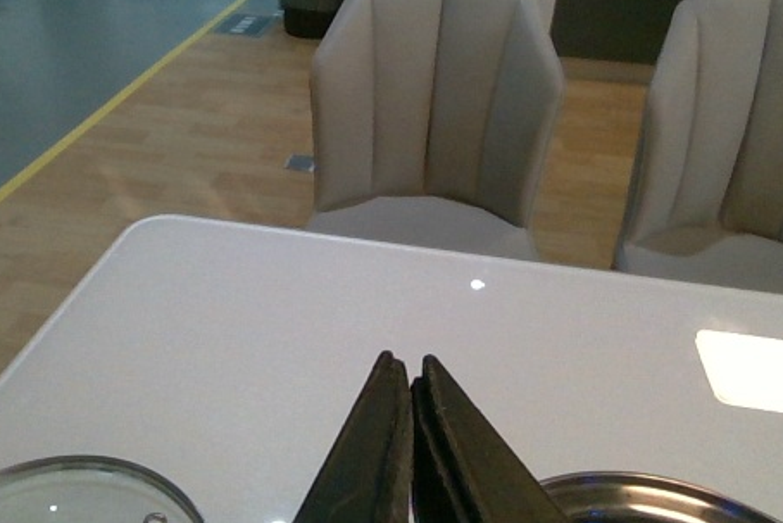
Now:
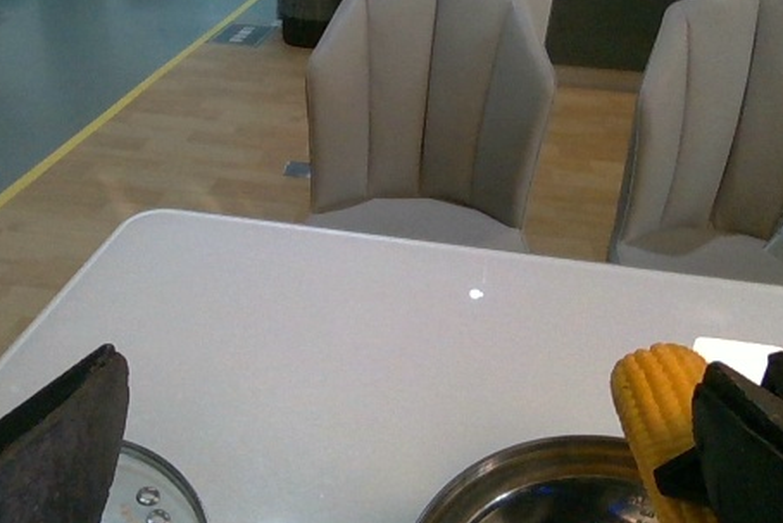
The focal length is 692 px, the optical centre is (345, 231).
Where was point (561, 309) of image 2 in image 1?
[573, 322]
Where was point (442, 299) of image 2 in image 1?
[452, 311]
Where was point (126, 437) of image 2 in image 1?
[133, 460]
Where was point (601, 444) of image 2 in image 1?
[620, 481]
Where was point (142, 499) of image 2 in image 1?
out of view
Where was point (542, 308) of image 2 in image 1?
[553, 320]
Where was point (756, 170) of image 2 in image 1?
[765, 169]
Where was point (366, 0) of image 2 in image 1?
out of view
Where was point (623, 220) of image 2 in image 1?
[631, 219]
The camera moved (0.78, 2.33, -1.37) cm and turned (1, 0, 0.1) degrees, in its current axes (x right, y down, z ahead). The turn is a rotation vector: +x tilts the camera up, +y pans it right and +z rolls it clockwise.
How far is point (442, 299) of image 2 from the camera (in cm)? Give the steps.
Match in image 1: (452, 311)
Lens distortion: small
Corrected for the turn = (452, 311) rotated by (-1, 0, -0.1) degrees = (452, 323)
Disparity in y = 323 - 299 = 24 px
Pixels from centre = 323 - 231 = 92 px
Depth = (focal length · move down - pixels from centre · move ahead) / disparity = (692 · 2.33 - 92 · (-1.37)) / 24 = (1612.36 - (-126.04)) / 24 = 1738.4 / 24 = 72.4 cm
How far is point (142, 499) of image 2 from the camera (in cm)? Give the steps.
Match in image 1: out of view, so can't triangulate
Depth ≈ 50.7 cm
